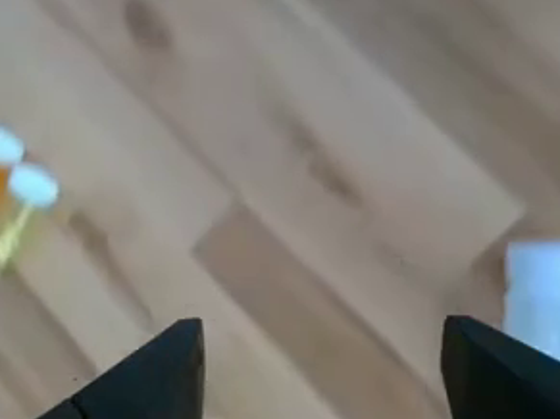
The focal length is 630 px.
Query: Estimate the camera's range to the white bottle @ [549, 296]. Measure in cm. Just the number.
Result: 24.9
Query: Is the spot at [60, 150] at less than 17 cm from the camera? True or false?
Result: False.
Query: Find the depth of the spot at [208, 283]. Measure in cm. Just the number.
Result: 32.4
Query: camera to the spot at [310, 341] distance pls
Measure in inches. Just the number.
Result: 12.2
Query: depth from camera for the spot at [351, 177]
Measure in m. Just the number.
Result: 0.301
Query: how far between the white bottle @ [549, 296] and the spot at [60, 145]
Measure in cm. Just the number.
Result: 26.2
